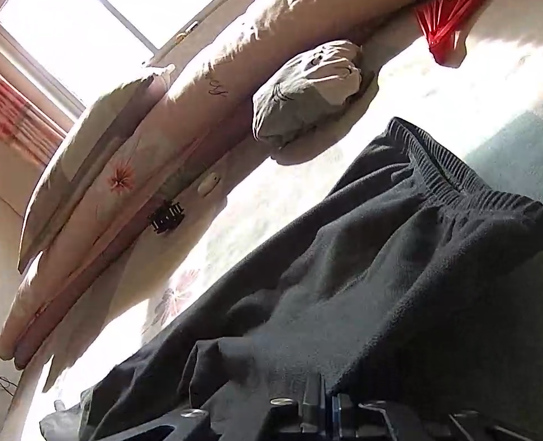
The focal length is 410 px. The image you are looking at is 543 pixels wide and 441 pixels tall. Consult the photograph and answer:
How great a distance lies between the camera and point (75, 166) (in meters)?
1.071

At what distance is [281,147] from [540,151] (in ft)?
1.550

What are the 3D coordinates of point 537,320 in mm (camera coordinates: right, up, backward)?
(137, -48, -179)

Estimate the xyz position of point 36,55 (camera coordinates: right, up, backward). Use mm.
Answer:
(-1736, 1261, -2535)

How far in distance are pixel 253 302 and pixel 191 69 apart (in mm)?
758

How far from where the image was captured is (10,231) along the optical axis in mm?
2478

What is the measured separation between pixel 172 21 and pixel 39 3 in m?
1.052

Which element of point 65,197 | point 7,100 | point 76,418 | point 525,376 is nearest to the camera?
point 525,376

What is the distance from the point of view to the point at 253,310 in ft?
1.213

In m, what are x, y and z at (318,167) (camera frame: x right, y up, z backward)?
(0.059, 0.068, -0.529)

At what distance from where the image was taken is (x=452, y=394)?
0.556ft

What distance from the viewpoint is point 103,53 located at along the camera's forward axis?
258.7 cm

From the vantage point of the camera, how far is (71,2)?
2.371m

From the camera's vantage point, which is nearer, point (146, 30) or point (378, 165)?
point (378, 165)

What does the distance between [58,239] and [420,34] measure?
3.532 feet

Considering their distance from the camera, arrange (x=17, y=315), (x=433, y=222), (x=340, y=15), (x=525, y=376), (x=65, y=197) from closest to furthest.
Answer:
(x=525, y=376)
(x=433, y=222)
(x=340, y=15)
(x=65, y=197)
(x=17, y=315)

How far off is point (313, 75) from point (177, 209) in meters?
0.413

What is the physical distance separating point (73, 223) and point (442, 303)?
3.731 ft

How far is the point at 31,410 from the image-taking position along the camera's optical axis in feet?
2.891

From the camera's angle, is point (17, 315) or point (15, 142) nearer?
point (17, 315)

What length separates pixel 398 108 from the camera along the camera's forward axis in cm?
49.4

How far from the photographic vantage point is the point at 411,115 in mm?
454

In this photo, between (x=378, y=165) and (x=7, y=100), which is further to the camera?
(x=7, y=100)
